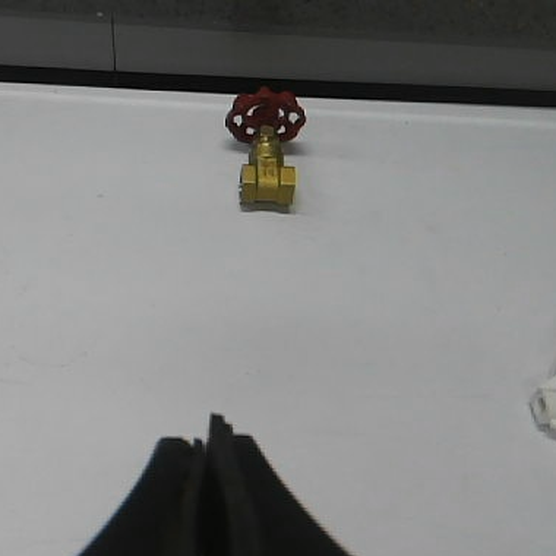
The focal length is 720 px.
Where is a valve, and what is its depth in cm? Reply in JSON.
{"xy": [265, 117], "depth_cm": 47.2}
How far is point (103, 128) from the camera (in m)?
0.503
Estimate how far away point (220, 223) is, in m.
0.449
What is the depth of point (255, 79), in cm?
54.1
